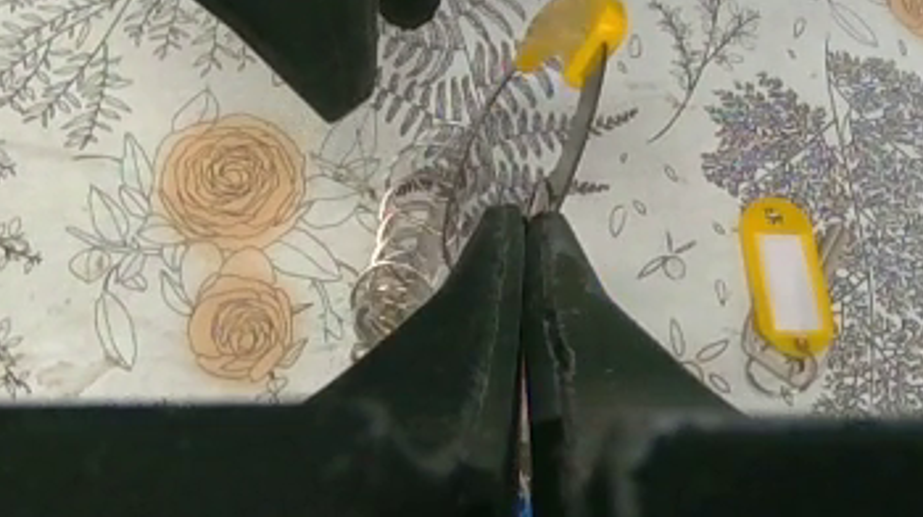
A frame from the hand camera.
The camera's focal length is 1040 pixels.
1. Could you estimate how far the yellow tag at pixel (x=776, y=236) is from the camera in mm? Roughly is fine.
300 millimeters
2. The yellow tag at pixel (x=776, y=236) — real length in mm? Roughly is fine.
48 millimeters
